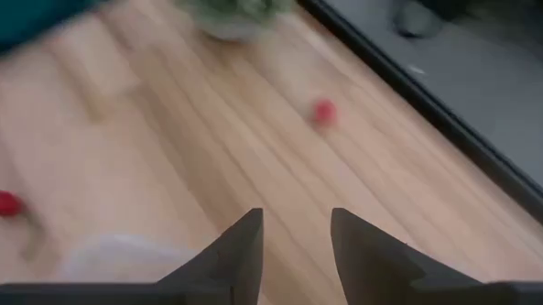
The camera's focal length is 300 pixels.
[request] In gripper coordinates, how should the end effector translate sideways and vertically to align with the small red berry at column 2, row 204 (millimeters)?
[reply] Shift 218 mm to the left and 50 mm down.
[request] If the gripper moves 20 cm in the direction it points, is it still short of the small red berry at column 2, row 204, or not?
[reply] No.
